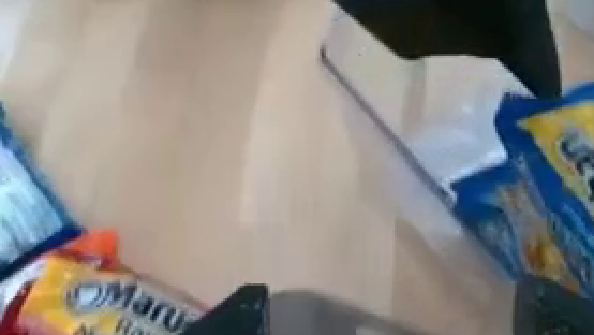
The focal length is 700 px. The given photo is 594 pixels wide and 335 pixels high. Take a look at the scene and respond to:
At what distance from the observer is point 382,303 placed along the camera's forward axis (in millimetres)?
371

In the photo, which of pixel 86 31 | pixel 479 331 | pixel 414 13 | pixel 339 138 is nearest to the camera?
pixel 414 13

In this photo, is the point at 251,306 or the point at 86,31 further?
the point at 86,31

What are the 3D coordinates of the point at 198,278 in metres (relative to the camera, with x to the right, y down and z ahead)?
(-0.056, 0.063, 0.397)

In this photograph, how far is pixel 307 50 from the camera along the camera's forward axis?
47.9 cm

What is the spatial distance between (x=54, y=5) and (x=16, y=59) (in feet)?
0.181

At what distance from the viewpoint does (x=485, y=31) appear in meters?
0.176

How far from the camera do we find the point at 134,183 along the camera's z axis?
1.442 feet

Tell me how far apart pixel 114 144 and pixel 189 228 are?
8.6 cm

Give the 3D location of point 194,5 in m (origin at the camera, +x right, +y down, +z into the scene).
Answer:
(-0.075, -0.118, 0.519)

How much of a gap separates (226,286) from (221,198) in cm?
5.8

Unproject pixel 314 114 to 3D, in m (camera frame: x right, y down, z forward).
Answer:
(0.011, -0.033, 0.448)

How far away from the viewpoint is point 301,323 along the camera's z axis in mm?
371

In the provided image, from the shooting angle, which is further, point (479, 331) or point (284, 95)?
point (284, 95)

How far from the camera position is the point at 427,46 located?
0.189m

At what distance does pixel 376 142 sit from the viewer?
0.430 m

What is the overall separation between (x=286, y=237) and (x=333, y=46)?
14.7cm

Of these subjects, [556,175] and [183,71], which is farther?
[183,71]

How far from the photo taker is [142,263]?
407 mm

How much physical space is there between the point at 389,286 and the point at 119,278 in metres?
0.142

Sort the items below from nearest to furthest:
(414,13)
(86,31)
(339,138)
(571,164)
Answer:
(414,13)
(571,164)
(339,138)
(86,31)

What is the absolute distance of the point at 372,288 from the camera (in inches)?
14.85
